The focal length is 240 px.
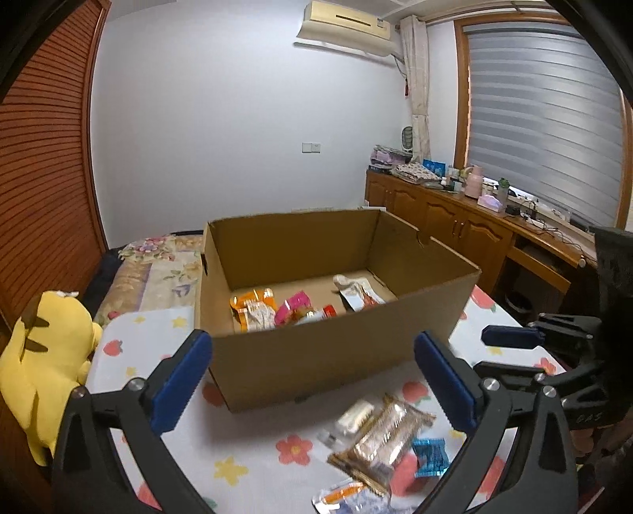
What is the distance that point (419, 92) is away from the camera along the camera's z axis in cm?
162.2

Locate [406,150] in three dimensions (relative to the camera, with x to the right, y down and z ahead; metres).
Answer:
(0.937, -1.142, 2.169)

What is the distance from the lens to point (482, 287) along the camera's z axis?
125.3cm

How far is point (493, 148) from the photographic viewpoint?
1.34m

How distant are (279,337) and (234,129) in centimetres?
196.0

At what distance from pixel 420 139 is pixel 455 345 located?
2.05 meters

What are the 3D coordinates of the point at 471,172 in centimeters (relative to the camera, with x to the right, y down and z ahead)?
(113.8, -65.2, 141.1)

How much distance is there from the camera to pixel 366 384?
0.25 metres

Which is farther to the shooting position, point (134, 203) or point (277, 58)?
point (134, 203)

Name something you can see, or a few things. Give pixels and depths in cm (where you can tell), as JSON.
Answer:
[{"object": "floral quilt", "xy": [158, 269], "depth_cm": 88.2}, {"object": "small white packet", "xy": [356, 411], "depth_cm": 20.5}, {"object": "cluttered wooden cabinet", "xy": [455, 222], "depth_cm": 139.1}, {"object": "pink packet", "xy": [295, 307], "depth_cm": 32.4}, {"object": "fruit-print cloth", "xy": [253, 447], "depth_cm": 17.5}, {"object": "blue packet", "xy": [431, 457]}]

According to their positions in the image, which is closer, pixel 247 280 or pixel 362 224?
pixel 247 280

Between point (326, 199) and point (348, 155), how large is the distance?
0.48 meters

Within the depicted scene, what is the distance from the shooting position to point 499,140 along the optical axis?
1.27 m

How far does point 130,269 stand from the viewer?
0.81m

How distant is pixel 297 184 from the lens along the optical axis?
82.60 inches

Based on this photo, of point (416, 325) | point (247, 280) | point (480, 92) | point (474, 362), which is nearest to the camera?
point (416, 325)

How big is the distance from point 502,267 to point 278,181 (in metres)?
1.83

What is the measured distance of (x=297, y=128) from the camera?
6.030ft
